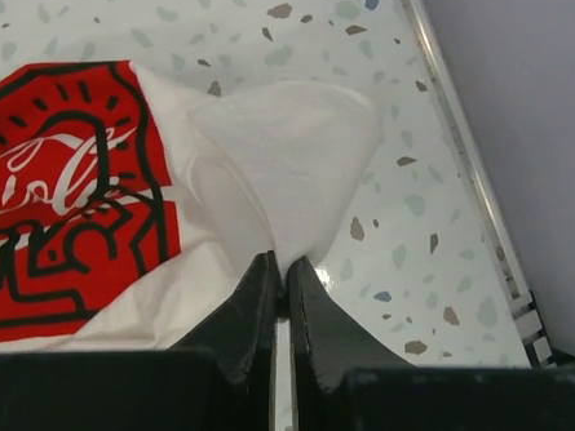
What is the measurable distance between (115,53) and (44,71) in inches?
3.05

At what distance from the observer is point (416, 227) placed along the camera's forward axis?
0.446m

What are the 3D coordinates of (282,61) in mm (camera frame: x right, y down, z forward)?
(-4, -127, 415)

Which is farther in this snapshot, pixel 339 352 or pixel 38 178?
pixel 38 178

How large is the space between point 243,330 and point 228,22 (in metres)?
0.363

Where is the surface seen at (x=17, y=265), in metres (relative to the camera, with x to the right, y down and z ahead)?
(-0.202, 0.037, 0.378)

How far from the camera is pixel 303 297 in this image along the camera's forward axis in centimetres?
10.7

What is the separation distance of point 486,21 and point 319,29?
139 mm

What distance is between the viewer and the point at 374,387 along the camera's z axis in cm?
3.3

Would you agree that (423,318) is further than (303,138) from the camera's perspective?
Yes

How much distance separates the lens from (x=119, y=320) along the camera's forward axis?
0.396 metres

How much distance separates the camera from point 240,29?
407mm

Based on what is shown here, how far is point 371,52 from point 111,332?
31.2 cm

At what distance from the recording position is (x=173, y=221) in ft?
1.306

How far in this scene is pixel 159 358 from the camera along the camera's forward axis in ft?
0.112

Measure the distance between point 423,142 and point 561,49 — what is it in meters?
0.127

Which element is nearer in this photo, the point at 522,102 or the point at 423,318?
the point at 522,102

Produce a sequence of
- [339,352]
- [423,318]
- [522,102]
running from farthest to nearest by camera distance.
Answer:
[423,318], [522,102], [339,352]

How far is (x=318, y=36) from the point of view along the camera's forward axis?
1.380ft

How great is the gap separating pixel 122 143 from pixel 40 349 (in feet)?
0.583

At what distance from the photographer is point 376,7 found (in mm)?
430

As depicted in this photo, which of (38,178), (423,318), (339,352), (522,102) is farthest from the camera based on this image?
(423,318)

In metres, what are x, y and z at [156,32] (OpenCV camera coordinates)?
(-0.102, -0.143, 0.393)
